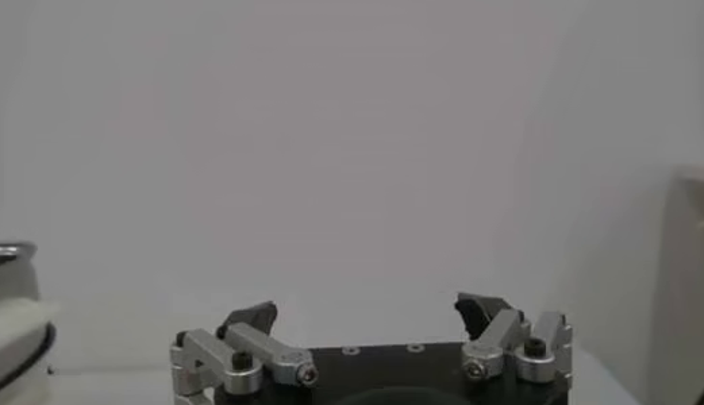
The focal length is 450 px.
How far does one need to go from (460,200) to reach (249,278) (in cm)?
28.3

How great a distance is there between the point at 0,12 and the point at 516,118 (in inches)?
25.04

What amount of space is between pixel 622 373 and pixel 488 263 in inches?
8.76

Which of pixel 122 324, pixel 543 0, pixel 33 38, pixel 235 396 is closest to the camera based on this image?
pixel 235 396

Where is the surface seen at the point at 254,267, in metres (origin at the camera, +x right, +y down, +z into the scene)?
(-0.125, 0.084, 0.570)

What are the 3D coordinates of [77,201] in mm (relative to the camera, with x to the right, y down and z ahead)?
(-359, -1, 572)

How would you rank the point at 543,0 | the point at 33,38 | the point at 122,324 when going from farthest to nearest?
the point at 122,324, the point at 33,38, the point at 543,0

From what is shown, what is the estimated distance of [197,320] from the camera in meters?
0.59

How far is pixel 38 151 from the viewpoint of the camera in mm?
564

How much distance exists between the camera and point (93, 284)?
595mm

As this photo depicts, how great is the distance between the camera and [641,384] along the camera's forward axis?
56.0cm

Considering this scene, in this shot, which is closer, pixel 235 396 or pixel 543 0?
pixel 235 396

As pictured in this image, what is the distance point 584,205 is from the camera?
520 millimetres

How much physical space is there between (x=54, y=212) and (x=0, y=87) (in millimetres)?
170

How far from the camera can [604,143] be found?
50.4 centimetres

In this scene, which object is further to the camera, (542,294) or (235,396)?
(542,294)

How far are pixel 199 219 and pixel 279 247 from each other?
10.8cm

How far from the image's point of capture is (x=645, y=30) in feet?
1.56

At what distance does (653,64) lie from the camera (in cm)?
48.2

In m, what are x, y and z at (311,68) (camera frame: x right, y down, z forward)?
(-0.047, -0.154, 0.512)

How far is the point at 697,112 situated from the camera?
0.49 metres

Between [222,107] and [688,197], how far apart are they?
0.54m

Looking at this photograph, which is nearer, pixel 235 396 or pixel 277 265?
pixel 235 396
